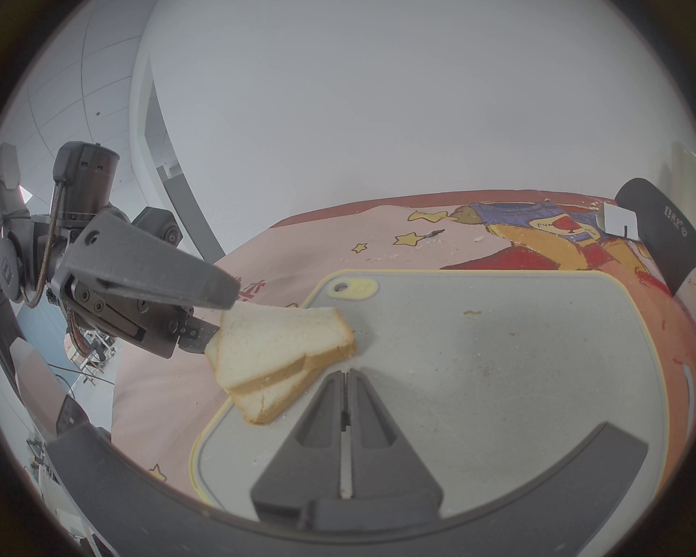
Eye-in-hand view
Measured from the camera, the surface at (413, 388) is 0.077 metres away.
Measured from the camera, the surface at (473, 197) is 0.271 metres away.
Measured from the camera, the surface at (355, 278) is 0.171 metres away.
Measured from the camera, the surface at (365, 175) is 0.405 metres away.
